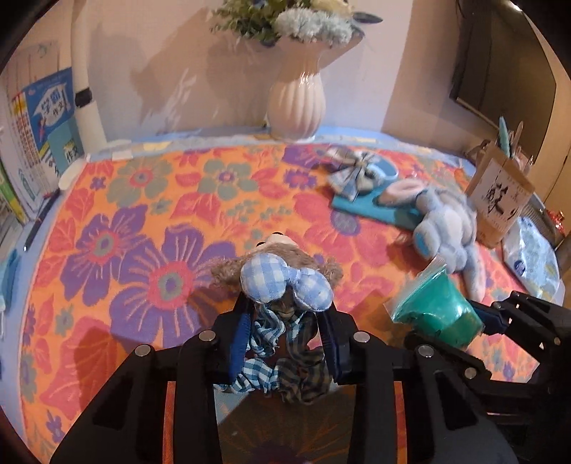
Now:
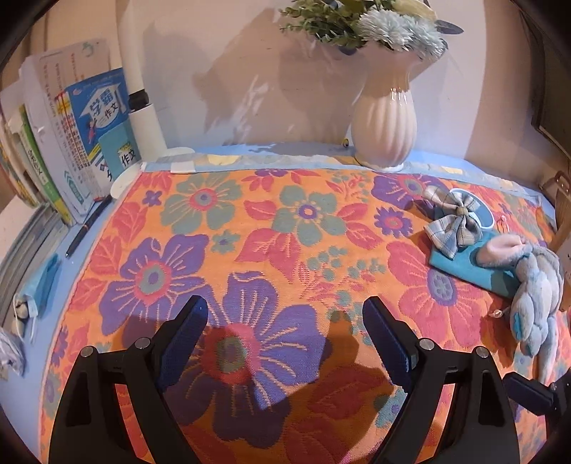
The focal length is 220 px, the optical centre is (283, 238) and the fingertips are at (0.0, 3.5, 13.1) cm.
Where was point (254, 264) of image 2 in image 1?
[185, 218]
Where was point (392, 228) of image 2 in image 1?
[299, 183]
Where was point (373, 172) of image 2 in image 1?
[285, 144]
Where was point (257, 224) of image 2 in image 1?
[186, 190]
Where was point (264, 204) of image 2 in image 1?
[191, 175]
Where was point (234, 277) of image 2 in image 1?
[169, 229]
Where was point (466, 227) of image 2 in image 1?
[365, 175]
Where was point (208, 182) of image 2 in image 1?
[144, 164]
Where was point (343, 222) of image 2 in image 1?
[256, 182]
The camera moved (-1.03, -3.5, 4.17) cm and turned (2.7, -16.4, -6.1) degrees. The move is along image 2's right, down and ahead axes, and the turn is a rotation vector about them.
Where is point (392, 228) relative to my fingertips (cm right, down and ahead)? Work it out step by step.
In image 1: (299, 183)
Lens distortion: small
Corrected for the turn = (299, 183) rotated by (-2.7, 16.4, 6.1) degrees = (371, 196)
Disparity in y = 196 - 228 = -32 px
Pixels from centre = 196 - 238 = -42 px
Depth = (focal length · move down - pixels from centre · move ahead) / disparity = (220 · (-3.5) - (-42) · 4.17) / (-32) = (-770 - (-175.14)) / (-32) = -594.86 / (-32) = 18.6 cm
Right of the camera ≈ 10.2 cm
Down from the camera ≈ -0.9 cm
From the fingertips = (right, down, depth) - fingertips = (10.2, -0.9, 18.6) - (0.0, 3.5, 13.1) = (10.2, -4.4, 5.5) cm
Between the fingers? no
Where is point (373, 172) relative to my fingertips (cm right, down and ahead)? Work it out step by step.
In image 1: (285, 144)
Lens distortion: too large to triangulate
Estimated depth ≈ 24.4 cm
Right of the camera ≈ 11.0 cm
Down from the camera ≈ -8.1 cm
From the fingertips = (right, down, depth) - fingertips = (11.0, -8.1, 24.4) - (0.0, 3.5, 13.1) = (11.0, -11.6, 11.3) cm
Between the fingers? no
